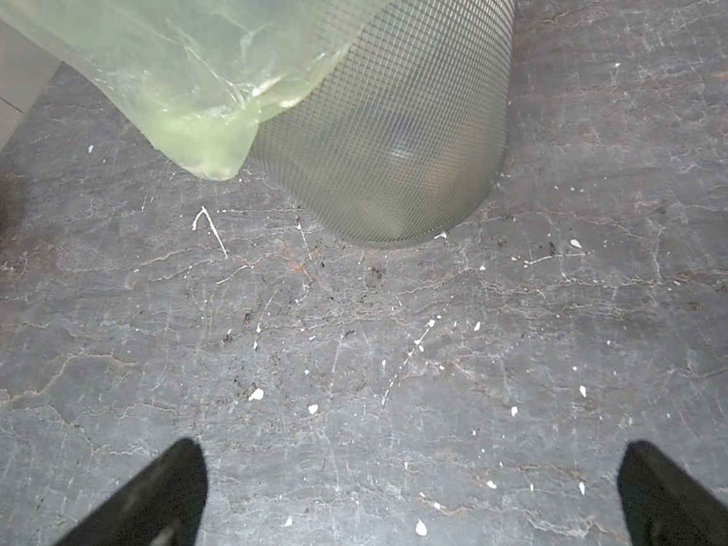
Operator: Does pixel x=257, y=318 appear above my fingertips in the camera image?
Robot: Yes.
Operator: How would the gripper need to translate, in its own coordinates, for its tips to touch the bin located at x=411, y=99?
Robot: Expressed in the hand's own frame, the displacement to the bin located at x=411, y=99 is 0.006 m left, 0.041 m up and 0.154 m forward.
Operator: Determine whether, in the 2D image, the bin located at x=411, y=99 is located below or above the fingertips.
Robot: In the 2D image, the bin located at x=411, y=99 is above the fingertips.
